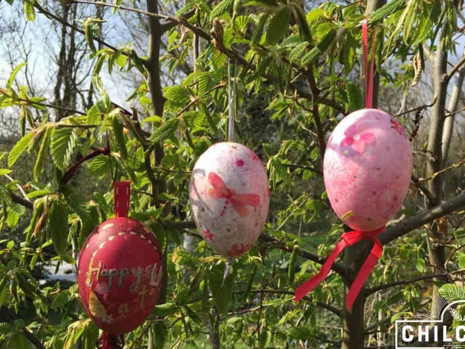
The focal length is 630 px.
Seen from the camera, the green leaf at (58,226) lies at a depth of 345 millimetres.
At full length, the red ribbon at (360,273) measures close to 66 millimetres.
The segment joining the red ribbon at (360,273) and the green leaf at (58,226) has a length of 171 millimetres.
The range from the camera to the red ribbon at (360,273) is 364 millimetres.
